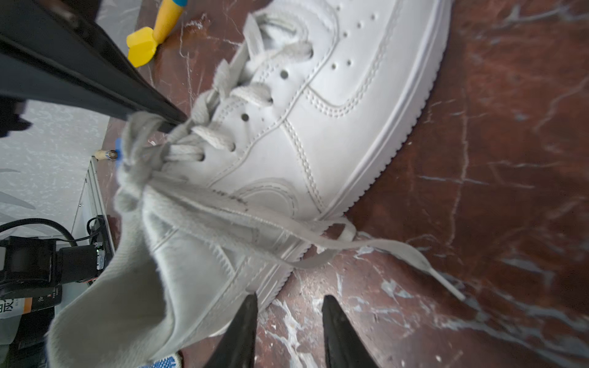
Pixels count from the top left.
- The shoe at (301, 121) closer than 10 centimetres to the fingertips?
- yep
